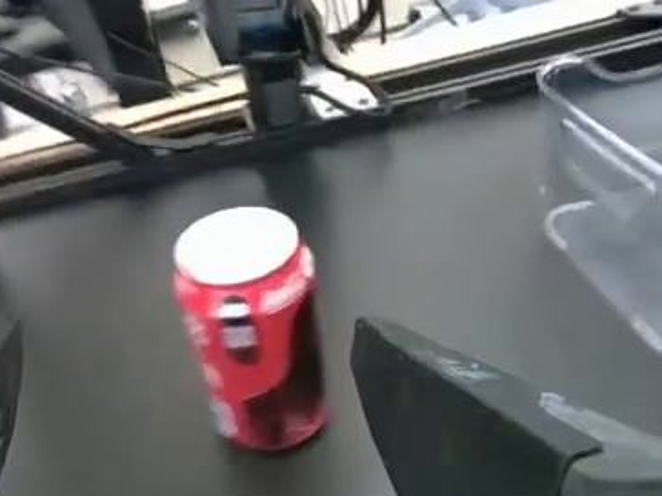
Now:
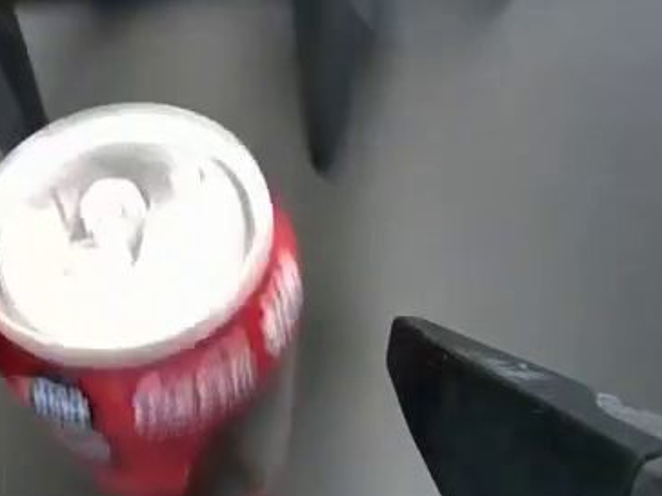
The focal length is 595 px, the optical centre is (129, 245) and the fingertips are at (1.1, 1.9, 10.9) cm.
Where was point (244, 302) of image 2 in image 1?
[288, 261]
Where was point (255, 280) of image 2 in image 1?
[292, 254]
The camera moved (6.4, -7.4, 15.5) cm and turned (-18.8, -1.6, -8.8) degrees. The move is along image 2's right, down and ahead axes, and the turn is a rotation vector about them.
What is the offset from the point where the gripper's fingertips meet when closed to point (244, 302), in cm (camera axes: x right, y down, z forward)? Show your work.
Same point in image 1: (288, 261)
Lens distortion: small
Corrected for the turn = (288, 261) rotated by (18.8, 1.6, 8.8) degrees = (324, 88)
Shift in y = 88 - 302 = -214 px
Pixels from centre = 88 - 245 = -157 px
Depth = (focal length · move down - pixels from centre · move ahead) / shift = (595 · (-7.4) - (-157) · 15.5) / (-214) = (-4403 - (-2433.5)) / (-214) = -1969.5 / (-214) = 9.2 cm
Right of the camera = (x - centre x) · depth / focal length = (244 - 129) · 9.2 / 595 = 1.8 cm
Down from the camera = (y - centre y) · depth / focal length = (302 - 245) · 9.2 / 595 = 0.9 cm
From the fingertips = (right, down, depth) - fingertips = (1.8, 0.9, 9.2) - (1.1, 1.9, 10.9) = (0.7, -1.0, -1.7) cm
Would closing now pinch that exact spot? maybe
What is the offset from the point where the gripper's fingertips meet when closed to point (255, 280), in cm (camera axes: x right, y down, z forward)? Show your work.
Same point in image 1: (292, 254)
Lens distortion: small
Corrected for the turn = (292, 254) rotated by (18.8, 1.6, 8.8) degrees = (330, 81)
Shift in y = 81 - 280 = -199 px
Pixels from centre = 81 - 245 = -164 px
Depth = (focal length · move down - pixels from centre · move ahead) / shift = (595 · (-7.4) - (-164) · 15.5) / (-199) = (-4403 - (-2542)) / (-199) = -1861 / (-199) = 9.4 cm
Right of the camera = (x - centre x) · depth / focal length = (255 - 129) · 9.4 / 595 = 2.0 cm
Down from the camera = (y - centre y) · depth / focal length = (280 - 245) · 9.4 / 595 = 0.6 cm
From the fingertips = (right, down, depth) - fingertips = (2.0, 0.6, 9.4) - (1.1, 1.9, 10.9) = (0.9, -1.3, -1.5) cm
Would closing now pinch that exact spot? maybe
